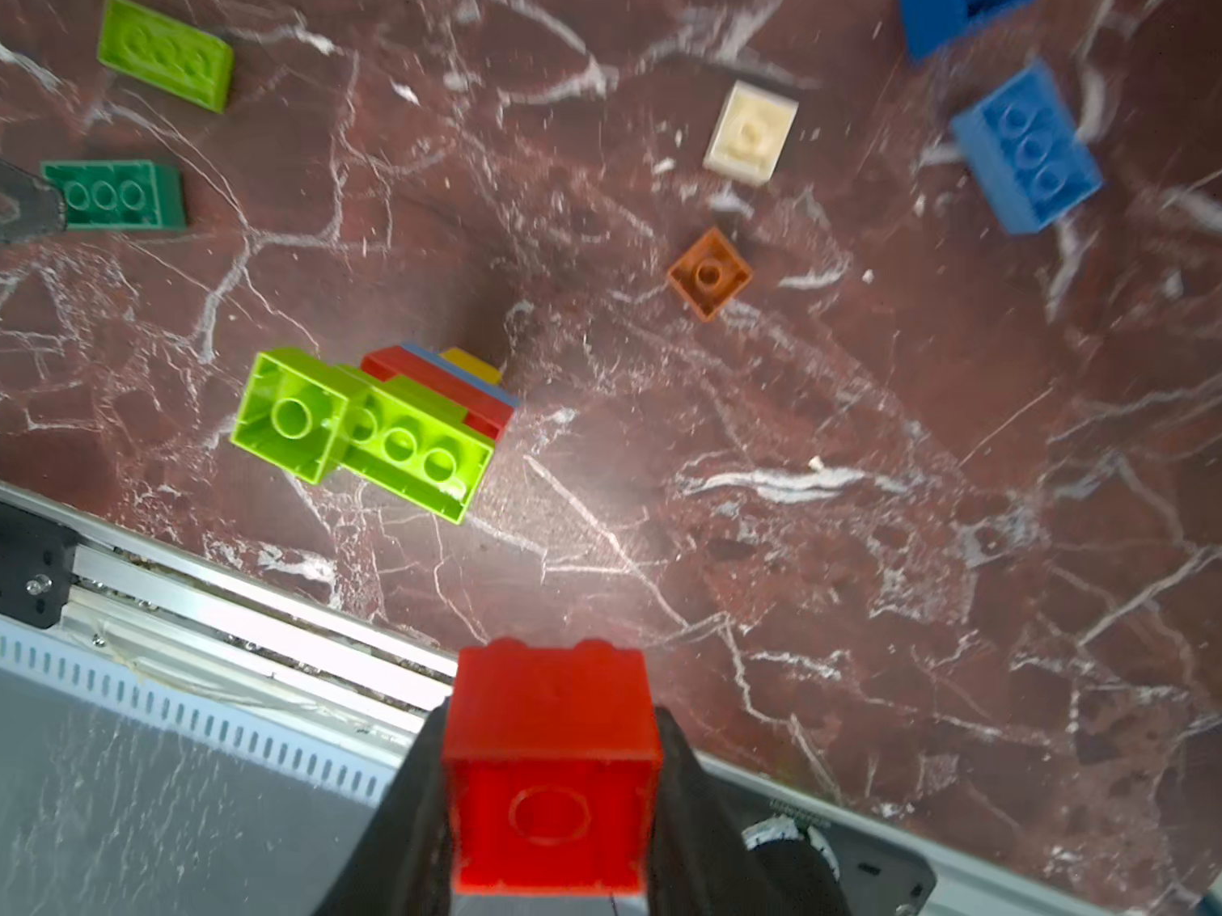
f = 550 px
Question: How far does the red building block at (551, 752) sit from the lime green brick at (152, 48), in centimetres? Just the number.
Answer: 37.4

